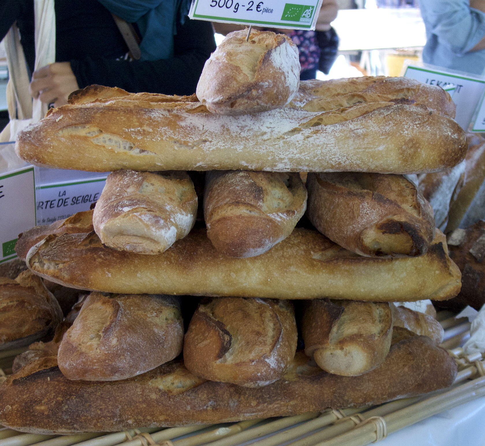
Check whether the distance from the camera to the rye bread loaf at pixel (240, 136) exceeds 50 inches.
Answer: nope
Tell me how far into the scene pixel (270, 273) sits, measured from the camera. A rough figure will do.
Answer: around 28 inches
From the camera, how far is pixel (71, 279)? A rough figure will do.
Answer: around 27 inches
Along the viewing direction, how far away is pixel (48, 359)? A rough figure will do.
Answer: around 28 inches
